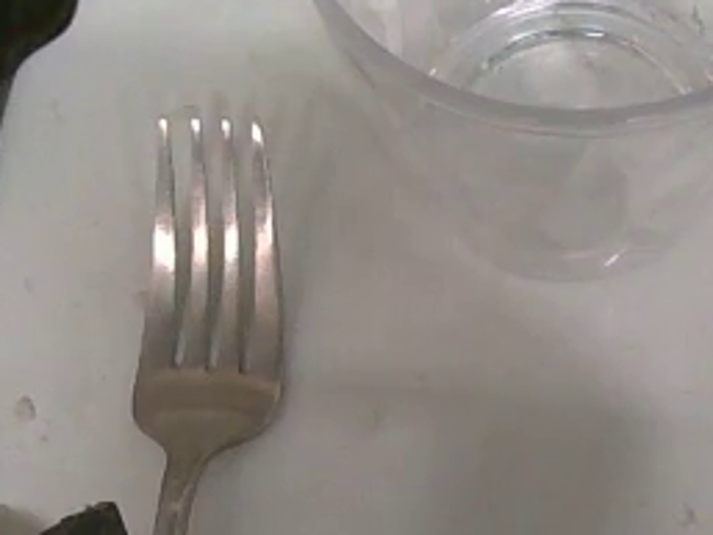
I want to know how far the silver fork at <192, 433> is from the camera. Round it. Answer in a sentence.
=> It's 19cm away.
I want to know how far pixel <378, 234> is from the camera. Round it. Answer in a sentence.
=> It's 20cm away.
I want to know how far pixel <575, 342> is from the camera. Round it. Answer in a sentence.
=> It's 19cm away.
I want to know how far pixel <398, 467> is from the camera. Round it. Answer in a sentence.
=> It's 18cm away.
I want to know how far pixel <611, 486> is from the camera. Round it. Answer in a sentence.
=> It's 17cm away.
